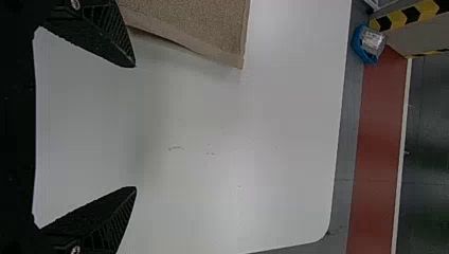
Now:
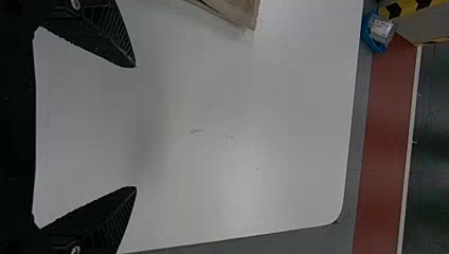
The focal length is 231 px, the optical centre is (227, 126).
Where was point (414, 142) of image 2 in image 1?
[406, 152]
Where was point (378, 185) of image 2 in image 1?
[371, 196]
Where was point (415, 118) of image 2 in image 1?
[406, 128]
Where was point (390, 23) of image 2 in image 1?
[380, 36]
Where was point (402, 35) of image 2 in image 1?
[393, 47]
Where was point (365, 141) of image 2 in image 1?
[358, 151]
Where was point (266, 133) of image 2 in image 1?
[248, 147]
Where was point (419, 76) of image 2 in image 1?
[410, 88]
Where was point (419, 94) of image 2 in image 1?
[410, 105]
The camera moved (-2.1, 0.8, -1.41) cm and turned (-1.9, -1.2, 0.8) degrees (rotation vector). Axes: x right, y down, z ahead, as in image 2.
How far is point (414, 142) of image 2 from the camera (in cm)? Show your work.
Match in image 1: (406, 152)
Lens distortion: small
Without the rotation = (406, 152) rotated by (1.9, 1.2, -0.8) degrees = (414, 142)
Shift in x = 414 - 414 = 0 px, too small to triangulate
Depth by eye ≈ 248.3 cm
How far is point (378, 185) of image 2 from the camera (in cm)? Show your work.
Match in image 1: (371, 196)
Lens distortion: small
Without the rotation = (371, 196) rotated by (1.9, 1.2, -0.8) degrees = (377, 187)
Shift in y = 187 - 185 = 2 px, too small to triangulate
Depth by eye ≈ 212.4 cm
